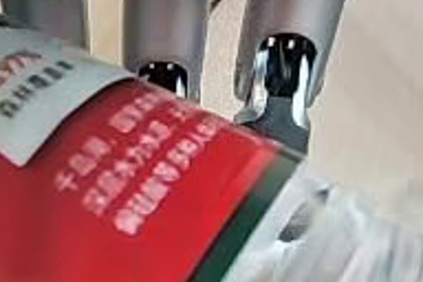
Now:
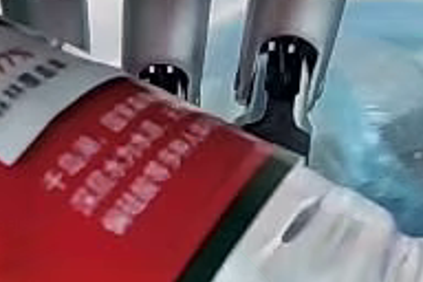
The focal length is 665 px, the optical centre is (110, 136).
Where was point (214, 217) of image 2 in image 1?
moved
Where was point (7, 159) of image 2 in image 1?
moved
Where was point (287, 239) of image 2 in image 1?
moved
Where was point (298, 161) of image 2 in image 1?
on the gripper
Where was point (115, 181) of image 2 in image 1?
moved
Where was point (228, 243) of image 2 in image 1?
moved
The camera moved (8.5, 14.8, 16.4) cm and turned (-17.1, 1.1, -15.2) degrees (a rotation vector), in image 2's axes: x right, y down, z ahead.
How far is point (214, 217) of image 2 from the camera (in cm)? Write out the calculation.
Match in image 1: it moved, so can't triangulate
Depth by eye ≈ 7.6 cm
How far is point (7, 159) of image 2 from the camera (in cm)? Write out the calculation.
Match in image 1: it moved, so can't triangulate
Depth by eye ≈ 7.9 cm
